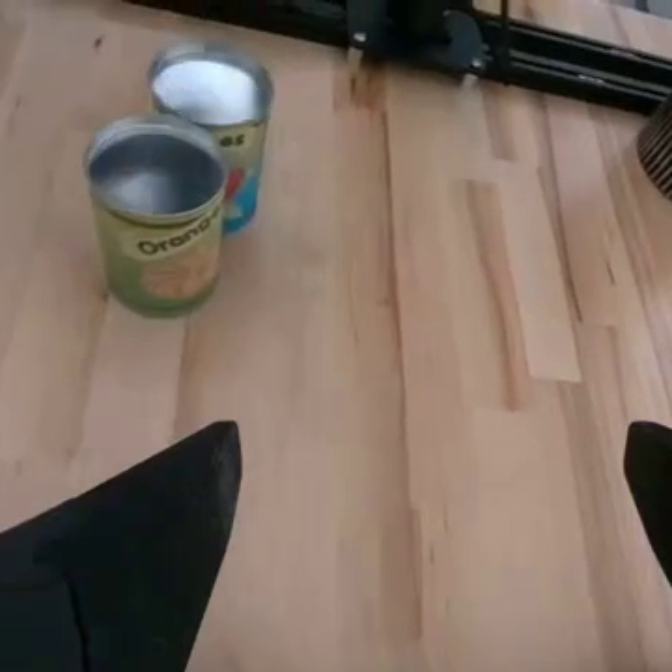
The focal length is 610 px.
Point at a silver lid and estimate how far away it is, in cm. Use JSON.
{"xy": [210, 83], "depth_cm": 33.2}
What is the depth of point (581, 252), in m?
0.49
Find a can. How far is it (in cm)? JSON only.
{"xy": [155, 167], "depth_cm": 29.5}
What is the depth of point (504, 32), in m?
0.57
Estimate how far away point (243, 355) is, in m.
0.37
